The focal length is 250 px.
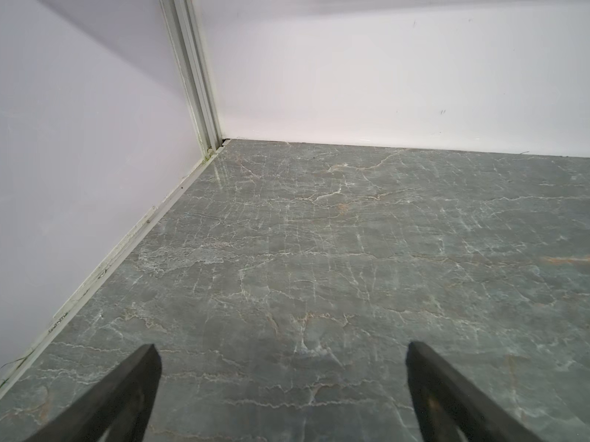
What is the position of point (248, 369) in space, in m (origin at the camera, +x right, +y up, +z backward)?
(-0.034, -0.102, -0.181)

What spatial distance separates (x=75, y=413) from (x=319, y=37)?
17.02 inches

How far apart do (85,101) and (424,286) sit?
39.6 centimetres

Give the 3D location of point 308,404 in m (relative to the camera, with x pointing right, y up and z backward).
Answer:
(0.008, -0.113, -0.166)

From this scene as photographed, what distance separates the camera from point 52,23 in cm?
22.7

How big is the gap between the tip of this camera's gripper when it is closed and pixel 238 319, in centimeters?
12.5

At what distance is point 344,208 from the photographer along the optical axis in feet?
1.000

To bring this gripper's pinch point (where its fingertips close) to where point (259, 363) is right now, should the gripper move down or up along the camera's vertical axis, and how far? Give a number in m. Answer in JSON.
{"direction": "down", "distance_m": 0.049}

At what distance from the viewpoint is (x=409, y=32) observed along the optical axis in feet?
1.124

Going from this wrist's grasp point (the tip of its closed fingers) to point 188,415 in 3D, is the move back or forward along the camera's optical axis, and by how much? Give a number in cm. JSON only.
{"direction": "forward", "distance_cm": 6.7}

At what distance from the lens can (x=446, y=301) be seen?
0.216 m

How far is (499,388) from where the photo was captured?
0.564 ft

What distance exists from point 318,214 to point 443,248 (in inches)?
5.07

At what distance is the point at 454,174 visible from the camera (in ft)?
1.132

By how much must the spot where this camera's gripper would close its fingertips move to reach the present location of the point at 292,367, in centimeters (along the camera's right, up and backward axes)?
(0.6, -5.0, -8.8)

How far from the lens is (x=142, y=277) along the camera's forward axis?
0.794ft

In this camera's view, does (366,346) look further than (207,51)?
No

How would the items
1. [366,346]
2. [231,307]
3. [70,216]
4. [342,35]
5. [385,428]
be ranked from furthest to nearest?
[342,35] > [70,216] > [231,307] > [366,346] > [385,428]

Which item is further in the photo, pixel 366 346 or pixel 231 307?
pixel 231 307

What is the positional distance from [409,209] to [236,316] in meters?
0.220

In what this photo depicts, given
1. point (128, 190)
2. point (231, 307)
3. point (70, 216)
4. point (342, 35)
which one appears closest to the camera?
point (231, 307)

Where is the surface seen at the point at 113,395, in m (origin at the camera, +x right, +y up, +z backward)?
(-0.054, -0.048, -0.070)

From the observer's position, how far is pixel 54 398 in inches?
6.67

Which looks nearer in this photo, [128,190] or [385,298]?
[385,298]

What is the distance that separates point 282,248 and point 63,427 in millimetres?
211

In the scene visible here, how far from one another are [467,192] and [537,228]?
71 mm

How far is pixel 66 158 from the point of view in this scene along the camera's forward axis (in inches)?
9.91
